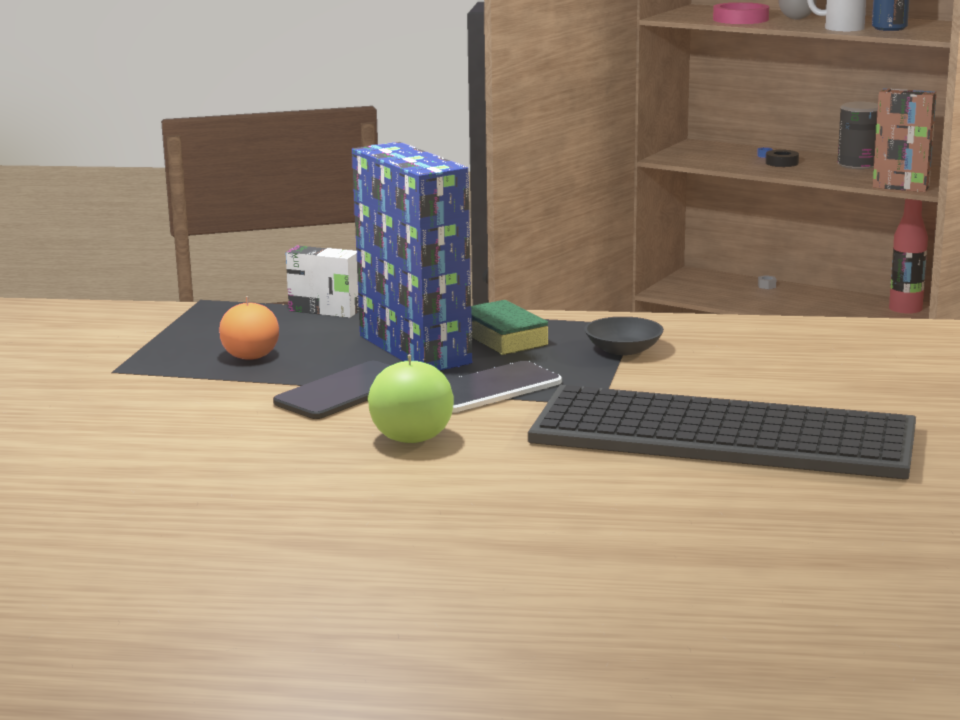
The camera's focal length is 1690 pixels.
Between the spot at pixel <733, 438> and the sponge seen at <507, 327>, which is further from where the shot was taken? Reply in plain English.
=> Comparing the spot at pixel <733, 438> and the sponge seen at <507, 327>, the more distant object is the sponge seen at <507, 327>.
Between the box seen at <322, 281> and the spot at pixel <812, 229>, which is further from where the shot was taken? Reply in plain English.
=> Comparing the box seen at <322, 281> and the spot at pixel <812, 229>, the more distant object is the spot at pixel <812, 229>.
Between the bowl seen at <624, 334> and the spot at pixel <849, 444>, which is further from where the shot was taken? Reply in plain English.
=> Comparing the bowl seen at <624, 334> and the spot at pixel <849, 444>, the more distant object is the bowl seen at <624, 334>.
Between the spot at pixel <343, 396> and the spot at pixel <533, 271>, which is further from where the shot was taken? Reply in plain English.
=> Comparing the spot at pixel <343, 396> and the spot at pixel <533, 271>, the more distant object is the spot at pixel <533, 271>.
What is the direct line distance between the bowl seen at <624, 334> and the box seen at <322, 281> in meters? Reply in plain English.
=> The vector from the bowl seen at <624, 334> to the box seen at <322, 281> has a length of 0.37 m.
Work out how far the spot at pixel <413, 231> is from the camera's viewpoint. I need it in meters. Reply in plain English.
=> The camera sees the spot at pixel <413, 231> at a depth of 1.77 m.
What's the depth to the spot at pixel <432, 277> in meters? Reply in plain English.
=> The distance between the lens and the spot at pixel <432, 277> is 1.78 m.
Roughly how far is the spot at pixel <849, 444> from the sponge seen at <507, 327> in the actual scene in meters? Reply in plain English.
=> The real-world distance between the spot at pixel <849, 444> and the sponge seen at <507, 327> is approximately 0.44 m.
